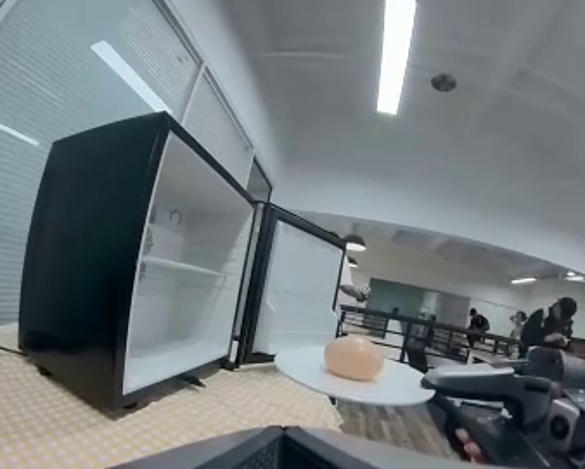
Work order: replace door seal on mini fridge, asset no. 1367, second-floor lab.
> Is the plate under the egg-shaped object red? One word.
White.
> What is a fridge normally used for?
It is used to keep food and drinks cold.
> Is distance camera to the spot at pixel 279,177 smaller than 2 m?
No
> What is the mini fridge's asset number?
The mini fridge's asset number is 1367.
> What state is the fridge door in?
Wide open.
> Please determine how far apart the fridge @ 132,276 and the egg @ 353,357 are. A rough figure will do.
About 0.32 m
